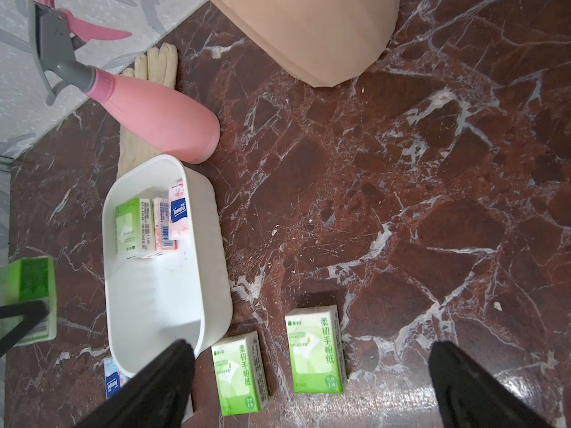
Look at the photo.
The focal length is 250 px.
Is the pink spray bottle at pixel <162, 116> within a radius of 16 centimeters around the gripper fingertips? No.
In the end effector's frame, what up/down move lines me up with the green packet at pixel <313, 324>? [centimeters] 13.0 down
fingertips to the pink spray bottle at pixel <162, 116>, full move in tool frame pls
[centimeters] 18.6 left; 4.5 up; 25.7 forward
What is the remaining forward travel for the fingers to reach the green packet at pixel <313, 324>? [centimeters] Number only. 12.0
